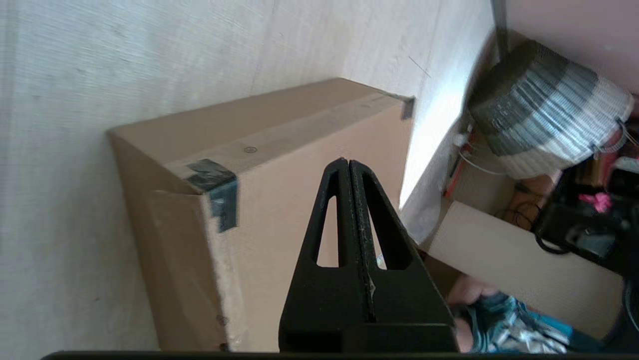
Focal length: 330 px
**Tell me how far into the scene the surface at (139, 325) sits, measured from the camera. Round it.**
35 cm

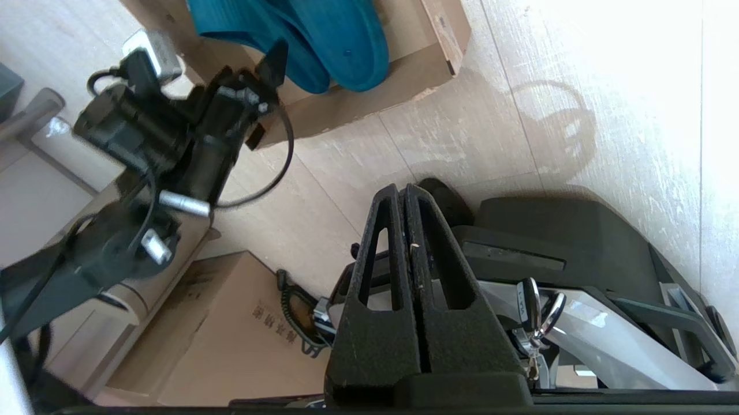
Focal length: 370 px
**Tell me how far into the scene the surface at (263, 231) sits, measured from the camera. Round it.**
99 cm

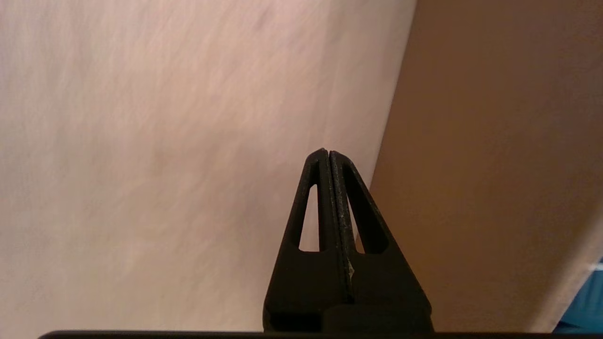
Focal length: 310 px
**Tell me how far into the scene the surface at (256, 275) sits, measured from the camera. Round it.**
22 cm

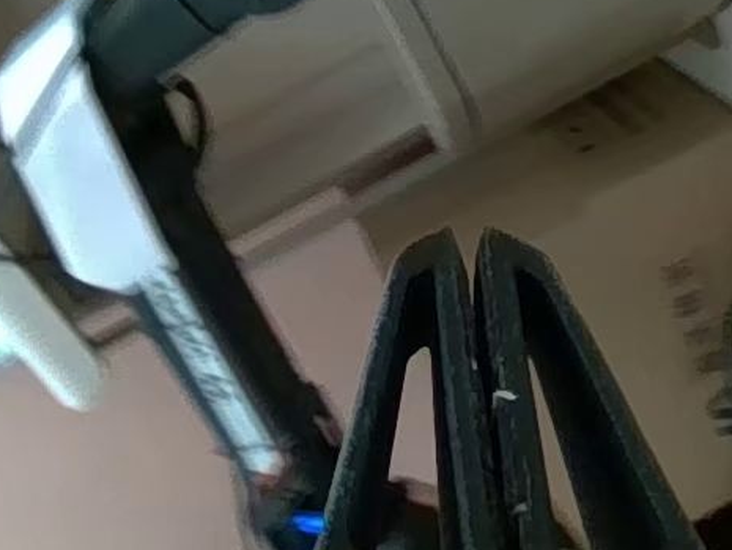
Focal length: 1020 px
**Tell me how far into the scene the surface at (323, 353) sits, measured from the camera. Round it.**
127 cm

